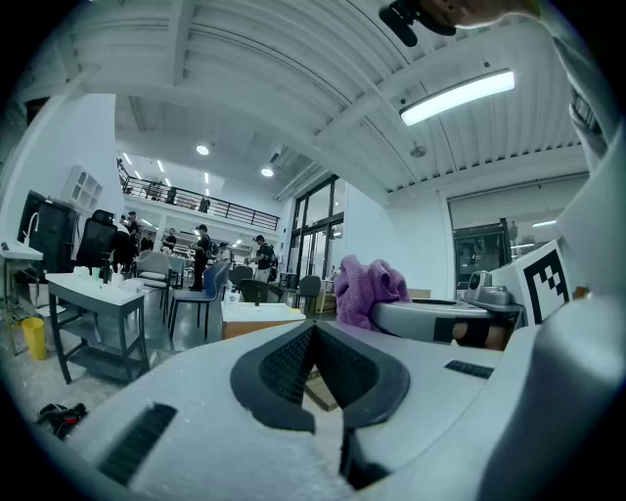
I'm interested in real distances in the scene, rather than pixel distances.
Q: The point at (281, 204) from the point at (308, 196), distance? Tell me briefly.
A: ~1.80 m
Q: Of the point at (340, 152) and the point at (395, 178), which is a longer way from the camera? Tell me briefly.
A: The point at (395, 178) is deeper.
Q: The point at (308, 196) vs the point at (398, 140): is the first one farther from the camera? True or false?
A: true
Q: camera to the point at (340, 116) distance pls
Tell me briefly.
A: The camera is 1.36 m from the point at (340, 116).
